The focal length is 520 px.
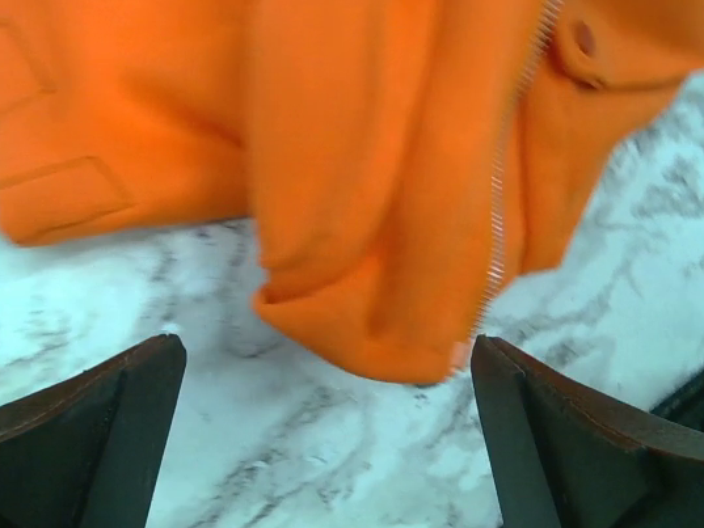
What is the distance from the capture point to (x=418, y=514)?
264 mm

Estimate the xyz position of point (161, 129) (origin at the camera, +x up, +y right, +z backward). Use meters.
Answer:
(0.057, -0.081, -0.220)

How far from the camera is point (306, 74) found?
0.177m

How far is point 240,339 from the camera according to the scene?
24.5 cm

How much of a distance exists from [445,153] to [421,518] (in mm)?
191

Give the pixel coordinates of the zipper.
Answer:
(502, 199)

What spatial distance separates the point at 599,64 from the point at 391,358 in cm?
16.9

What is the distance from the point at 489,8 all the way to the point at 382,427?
0.195 metres

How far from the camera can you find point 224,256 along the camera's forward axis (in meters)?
0.248

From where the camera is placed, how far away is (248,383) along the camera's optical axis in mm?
244

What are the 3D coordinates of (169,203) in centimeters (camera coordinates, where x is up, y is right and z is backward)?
(2.5, -7.6, -21.5)

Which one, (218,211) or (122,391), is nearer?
(122,391)

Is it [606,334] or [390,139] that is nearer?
[390,139]

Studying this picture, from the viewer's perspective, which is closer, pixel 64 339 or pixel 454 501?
pixel 64 339

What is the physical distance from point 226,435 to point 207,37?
17.5 cm

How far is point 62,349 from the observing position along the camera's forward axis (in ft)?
0.721

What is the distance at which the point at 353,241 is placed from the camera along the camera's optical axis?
7.31 inches

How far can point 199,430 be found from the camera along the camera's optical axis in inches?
9.21
